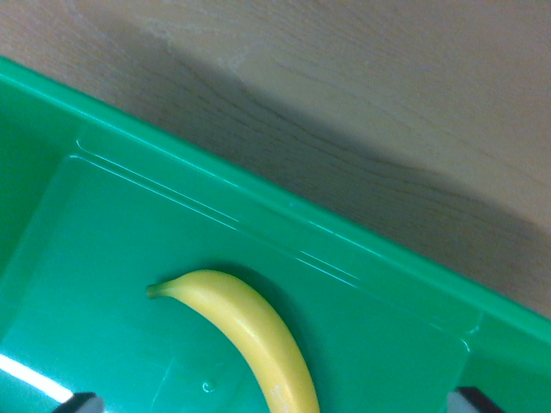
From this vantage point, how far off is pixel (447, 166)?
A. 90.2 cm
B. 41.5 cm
B
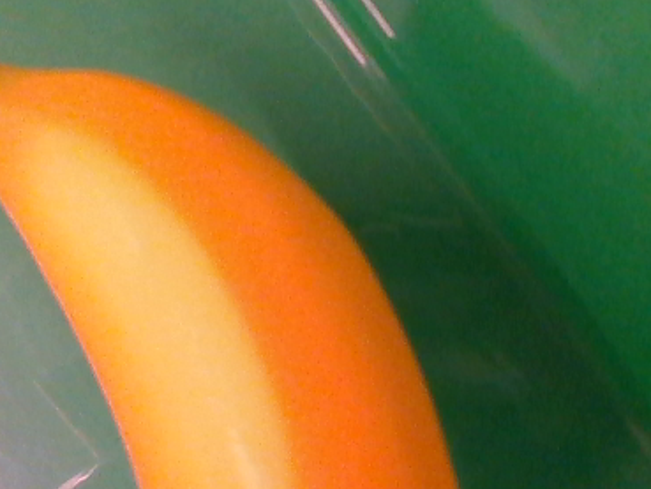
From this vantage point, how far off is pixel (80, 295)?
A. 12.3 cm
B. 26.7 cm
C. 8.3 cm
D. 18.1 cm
A
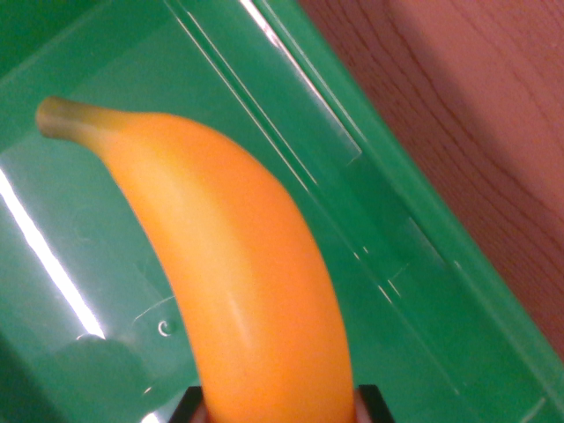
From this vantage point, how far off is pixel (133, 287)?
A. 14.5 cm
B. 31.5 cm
B
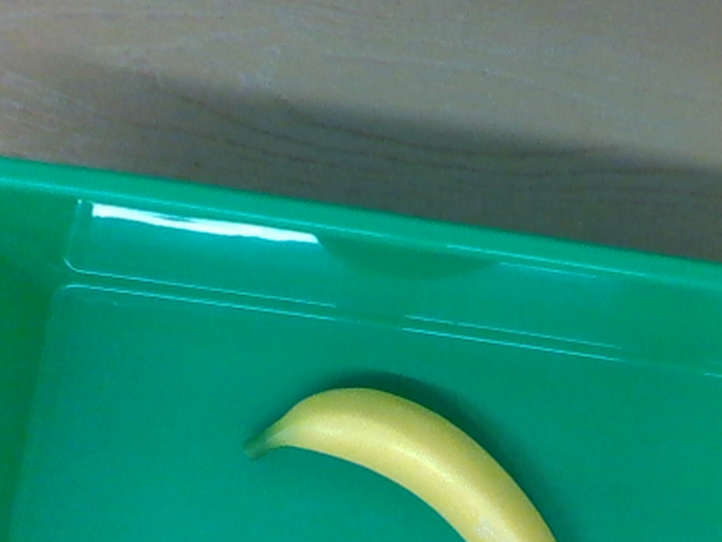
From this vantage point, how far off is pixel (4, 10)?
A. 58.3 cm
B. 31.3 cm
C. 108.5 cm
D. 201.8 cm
A
